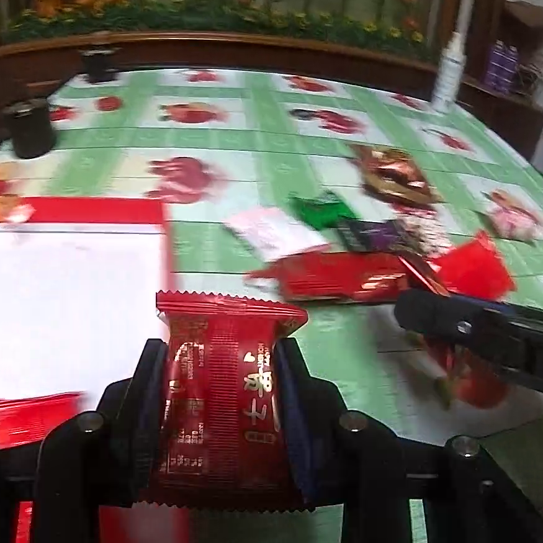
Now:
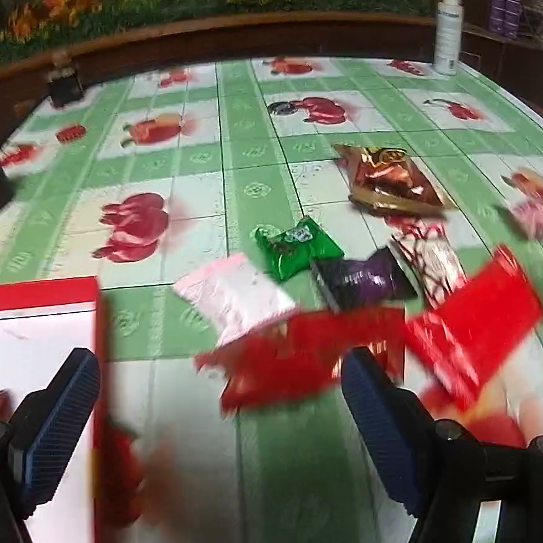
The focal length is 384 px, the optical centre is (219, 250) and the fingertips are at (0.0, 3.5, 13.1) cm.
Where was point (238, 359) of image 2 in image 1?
[287, 270]
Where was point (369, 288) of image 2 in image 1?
[385, 240]
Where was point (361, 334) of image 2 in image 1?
[380, 267]
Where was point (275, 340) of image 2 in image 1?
[316, 261]
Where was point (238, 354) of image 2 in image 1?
[287, 266]
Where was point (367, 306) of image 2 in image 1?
[383, 251]
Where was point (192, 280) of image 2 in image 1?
[240, 218]
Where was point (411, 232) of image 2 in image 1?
[409, 214]
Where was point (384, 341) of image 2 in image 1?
[397, 274]
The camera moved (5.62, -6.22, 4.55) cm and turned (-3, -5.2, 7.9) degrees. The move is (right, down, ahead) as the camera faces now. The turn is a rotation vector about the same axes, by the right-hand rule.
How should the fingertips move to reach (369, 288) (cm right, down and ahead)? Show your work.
In image 1: (385, 240)
Lens distortion: noticeable, but triangulation still works here
Corrected for the turn = (385, 240) rotated by (3, 5.2, -7.9) degrees = (424, 193)
Disparity in y = 193 - 288 = -95 px
Pixels from centre = 193 - 250 = -57 px
Depth = (focal length · move down - pixels from centre · move ahead) / disparity = (384 · (-6.22) - (-57) · 4.55) / (-95) = (-2388.48 - (-259.35)) / (-95) = -2129.13 / (-95) = 22.4 cm
Right of the camera ≈ 9.3 cm
Down from the camera ≈ 2.4 cm
Offset = (right, down, depth) - fingertips = (9.3, 2.4, 22.4) - (0.0, 3.5, 13.1) = (9.3, -1.1, 9.3) cm
Between the fingers? no
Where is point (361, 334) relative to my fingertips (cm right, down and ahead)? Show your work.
In image 1: (380, 267)
Lens distortion: noticeable, but triangulation still works here
Corrected for the turn = (380, 267) rotated by (3, 5.2, -7.9) degrees = (422, 221)
Disparity in y = 221 - 334 = -113 px
Pixels from centre = 221 - 250 = -29 px
Depth = (focal length · move down - pixels from centre · move ahead) / disparity = (384 · (-6.22) - (-29) · 4.55) / (-113) = (-2388.48 - (-131.95)) / (-113) = -2256.53 / (-113) = 20.0 cm
Right of the camera ≈ 7.9 cm
Down from the camera ≈ 4.7 cm
Offset = (right, down, depth) - fingertips = (7.9, 4.7, 20.0) - (0.0, 3.5, 13.1) = (7.9, 1.2, 6.9) cm
Between the fingers? no
